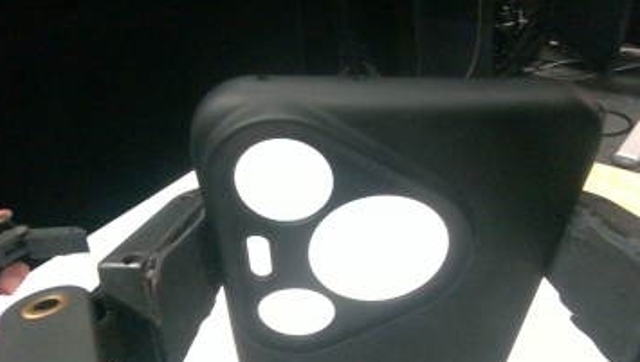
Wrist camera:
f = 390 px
What is the distance between the camera and the black phone case seen at <395, 240>, in centimetres? A rough figure will do. Digits only. 8
What's the distance from my viewpoint to point <246, 2>, in centimetres? A rough figure will do. Digits only. 120
am i right that point <334, 213> is further from camera than point <612, 29>
Return a boolean. False
Give the depth of point <440, 170> relative to the camera. [centimetres] A rough figure will do. Digits only. 7
